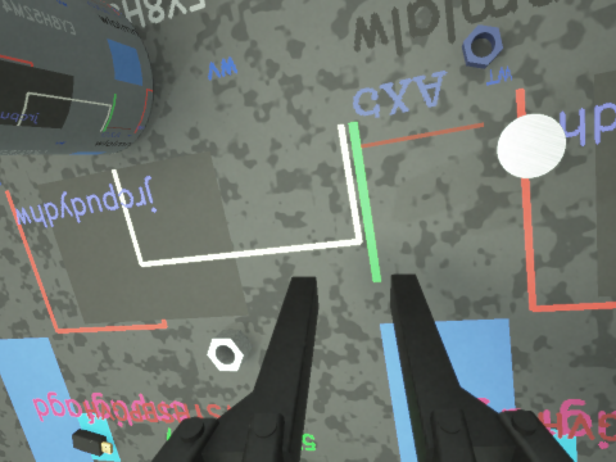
1. by how far is the coin above or below the gripper axis in the wrist cam image
[A] 0.05 m up
[B] 0.05 m down
[A] 0.05 m up
2. how far is the plug at (91, 443) away from the gripper tips
[A] 0.24 m
[B] 0.36 m
[C] 0.17 m
[A] 0.24 m
3. move needed by the fingertips to reach the nut at (225, 354), gripper frame
[A] 0.07 m left / 0.07 m up / 0.04 m forward
[B] 0.07 m left / 0.07 m down / 0.04 m forward
[C] 0.07 m right / 0.07 m down / 0.04 m forward
[D] 0.07 m right / 0.07 m up / 0.04 m forward
[B] 0.07 m left / 0.07 m down / 0.04 m forward
